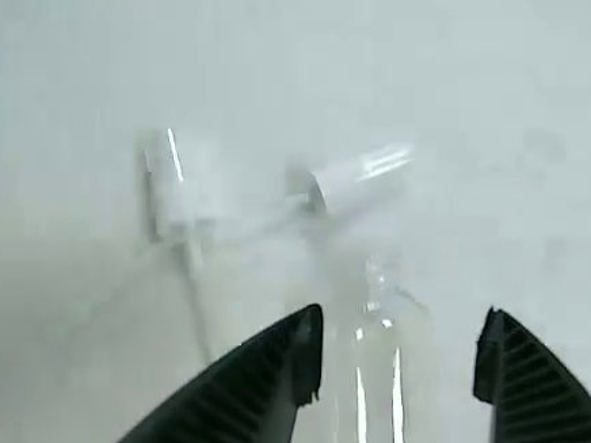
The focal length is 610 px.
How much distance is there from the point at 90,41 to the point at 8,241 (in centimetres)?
9.4

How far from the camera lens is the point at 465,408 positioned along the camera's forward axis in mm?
241

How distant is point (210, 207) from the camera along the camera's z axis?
0.262 m

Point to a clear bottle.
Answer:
[377, 401]

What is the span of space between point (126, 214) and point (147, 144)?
32 millimetres

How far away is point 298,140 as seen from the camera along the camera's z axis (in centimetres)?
27.1

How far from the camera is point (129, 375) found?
9.65 inches

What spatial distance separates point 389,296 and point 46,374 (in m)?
0.138

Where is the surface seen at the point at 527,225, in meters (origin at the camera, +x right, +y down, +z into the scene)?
(0.102, 0.002, 0.261)

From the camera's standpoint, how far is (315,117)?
274mm

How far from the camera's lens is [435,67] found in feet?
0.925

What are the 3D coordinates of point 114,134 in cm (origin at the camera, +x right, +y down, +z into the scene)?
(-7.6, -3.6, 27.2)

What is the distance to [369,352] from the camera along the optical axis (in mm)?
245

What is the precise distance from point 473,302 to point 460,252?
0.88 inches

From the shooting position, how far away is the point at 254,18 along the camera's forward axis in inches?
11.38
